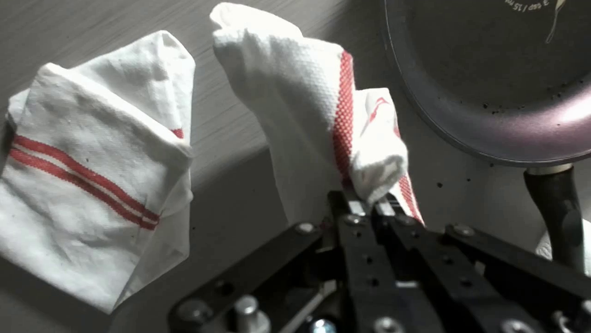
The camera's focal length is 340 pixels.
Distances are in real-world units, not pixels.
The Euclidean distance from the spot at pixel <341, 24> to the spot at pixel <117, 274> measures 32.1 cm.
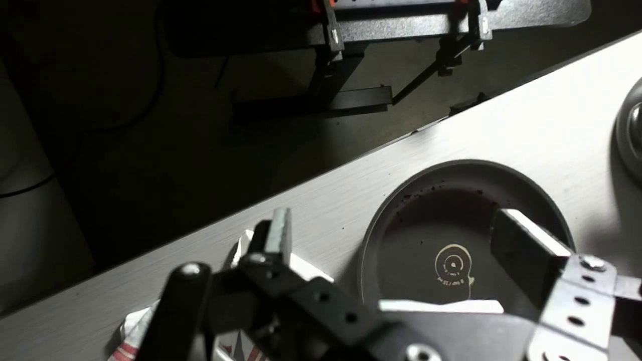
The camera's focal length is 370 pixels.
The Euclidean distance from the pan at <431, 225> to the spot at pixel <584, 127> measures 30.8 cm.
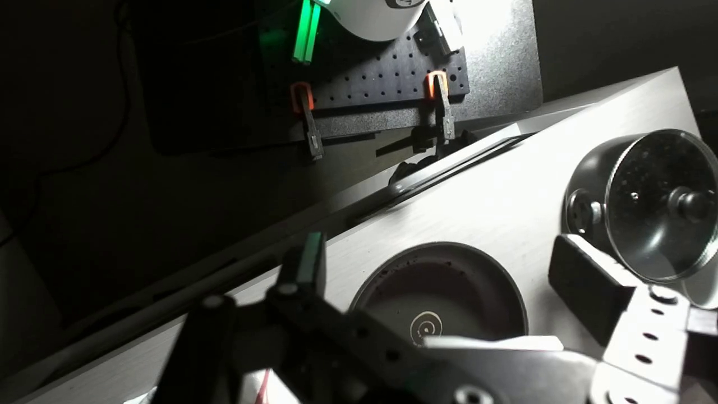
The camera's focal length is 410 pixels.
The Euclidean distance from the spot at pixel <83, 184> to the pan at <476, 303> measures 134.3 cm.
